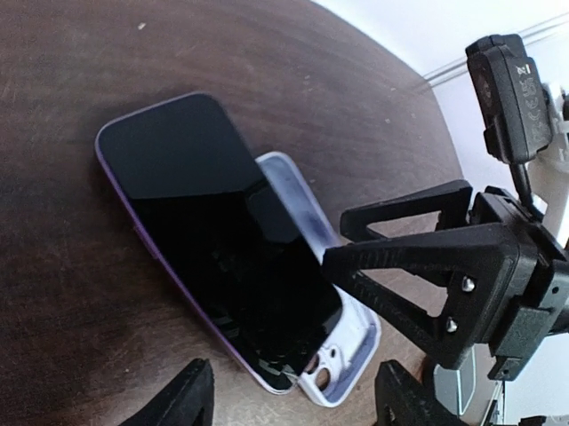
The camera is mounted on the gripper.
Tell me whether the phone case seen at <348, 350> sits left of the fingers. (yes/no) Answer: no
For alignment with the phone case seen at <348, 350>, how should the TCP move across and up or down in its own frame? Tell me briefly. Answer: Shift 3.7 centimeters to the right and 7.0 centimeters down.
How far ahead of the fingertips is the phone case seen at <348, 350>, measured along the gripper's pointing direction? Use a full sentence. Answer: In the gripper's forward direction, the gap from the tips to the phone case seen at <348, 350> measures 7.3 centimeters.
